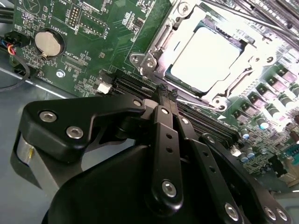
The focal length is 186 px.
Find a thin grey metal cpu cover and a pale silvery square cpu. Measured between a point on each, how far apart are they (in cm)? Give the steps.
Thin grey metal cpu cover: pixel (158, 39), depth ~ 13.9 cm
Pale silvery square cpu: pixel (203, 58), depth ~ 14.3 cm
Offset in the image plane ~ 3.7 cm
Depth offset = 14.3 - 13.9 = 0.4 cm
Straight-line distance = sqrt(offset in the image plane**2 + depth offset**2) = sqrt(3.7**2 + 0.4**2) = 3.7 cm
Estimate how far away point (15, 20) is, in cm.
14.1
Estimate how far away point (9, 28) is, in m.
0.160
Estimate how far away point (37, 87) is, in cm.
16.6
